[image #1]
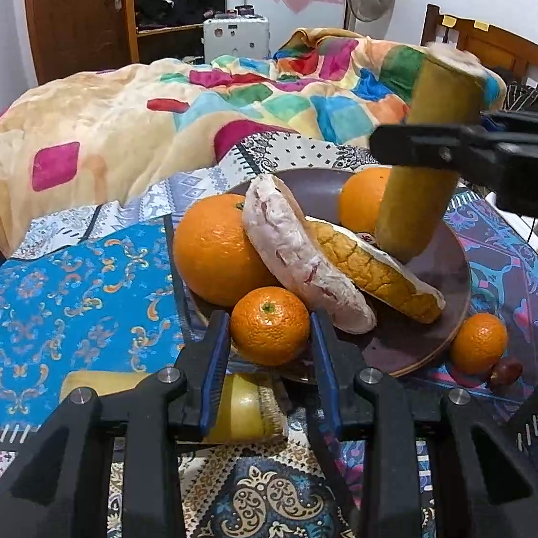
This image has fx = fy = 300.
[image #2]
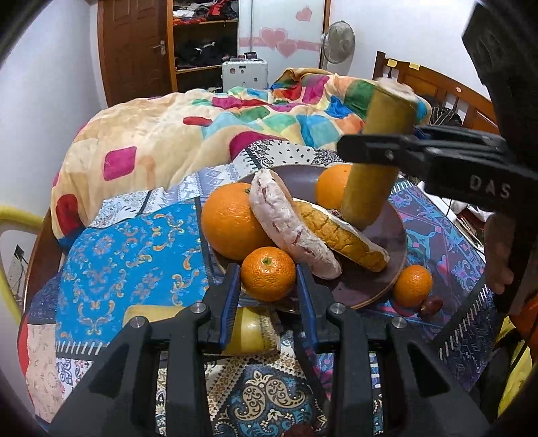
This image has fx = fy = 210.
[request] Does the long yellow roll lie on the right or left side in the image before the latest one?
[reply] right
